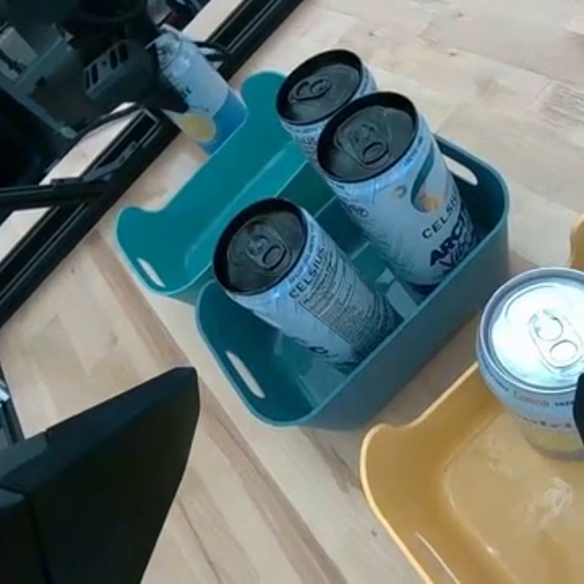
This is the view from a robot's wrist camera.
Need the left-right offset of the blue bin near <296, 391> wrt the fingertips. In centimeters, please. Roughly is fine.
Left by 4 centimeters

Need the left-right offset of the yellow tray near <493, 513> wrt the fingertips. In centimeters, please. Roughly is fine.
Right by 8 centimeters

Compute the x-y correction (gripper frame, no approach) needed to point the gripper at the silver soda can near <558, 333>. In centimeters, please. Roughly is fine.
Right by 8 centimeters and down by 3 centimeters

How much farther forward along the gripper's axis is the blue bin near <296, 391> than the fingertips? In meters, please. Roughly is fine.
Around 0.24 meters

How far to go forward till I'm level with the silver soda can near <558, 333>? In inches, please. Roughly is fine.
Around 4 inches

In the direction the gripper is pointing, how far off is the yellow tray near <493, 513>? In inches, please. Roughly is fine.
Around 6 inches

